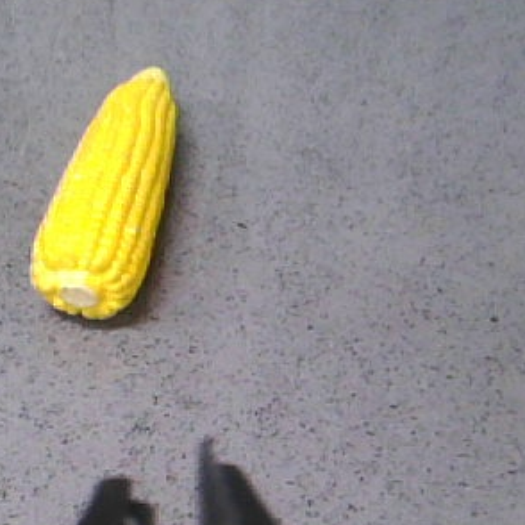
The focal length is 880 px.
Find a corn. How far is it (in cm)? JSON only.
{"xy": [91, 254], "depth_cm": 36.8}
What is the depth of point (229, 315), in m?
0.400
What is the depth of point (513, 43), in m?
0.569
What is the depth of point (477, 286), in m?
0.413
